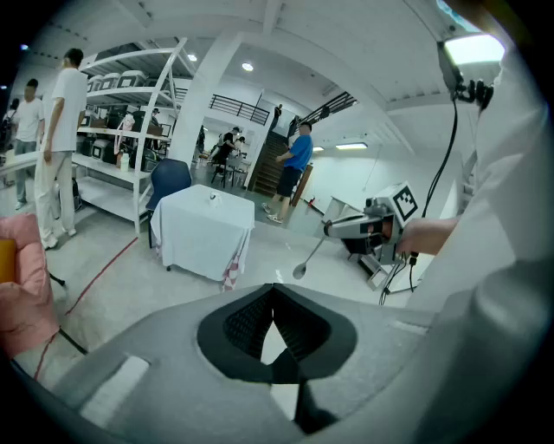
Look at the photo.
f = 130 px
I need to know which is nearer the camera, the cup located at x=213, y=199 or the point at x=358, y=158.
The cup located at x=213, y=199

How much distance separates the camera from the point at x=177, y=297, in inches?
32.4 in

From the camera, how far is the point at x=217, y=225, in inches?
31.3 in

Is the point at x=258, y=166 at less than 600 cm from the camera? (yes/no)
Yes

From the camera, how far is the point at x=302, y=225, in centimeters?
284.8 cm

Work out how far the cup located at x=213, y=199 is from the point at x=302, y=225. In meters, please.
2.236 m

